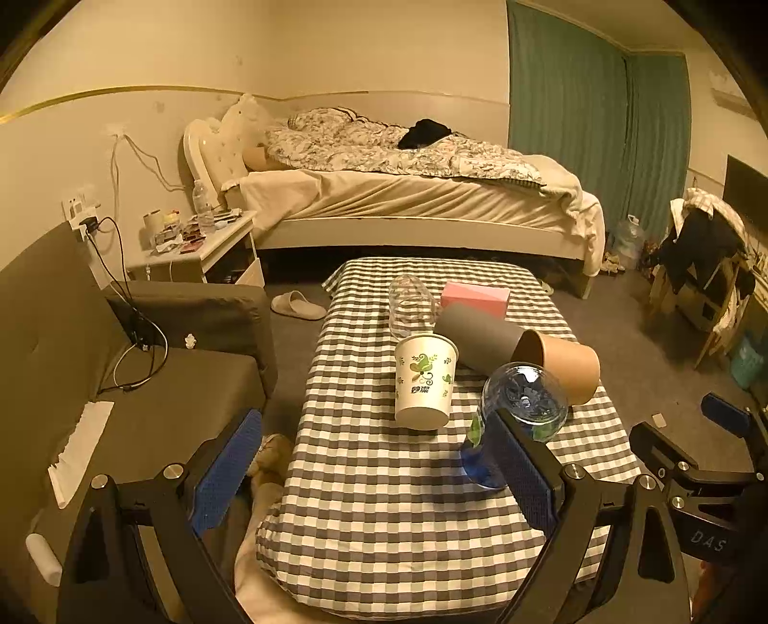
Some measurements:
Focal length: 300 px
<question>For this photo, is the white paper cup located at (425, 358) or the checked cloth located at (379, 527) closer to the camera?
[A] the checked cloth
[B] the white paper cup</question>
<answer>A</answer>
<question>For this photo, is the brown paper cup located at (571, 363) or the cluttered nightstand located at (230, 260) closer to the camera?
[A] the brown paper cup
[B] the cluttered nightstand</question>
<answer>A</answer>
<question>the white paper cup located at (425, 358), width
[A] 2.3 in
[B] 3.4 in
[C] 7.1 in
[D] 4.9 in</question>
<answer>A</answer>
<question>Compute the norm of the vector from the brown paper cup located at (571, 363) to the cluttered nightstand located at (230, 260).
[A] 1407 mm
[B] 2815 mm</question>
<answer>A</answer>
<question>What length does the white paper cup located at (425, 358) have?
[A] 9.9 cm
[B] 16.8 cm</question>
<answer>A</answer>
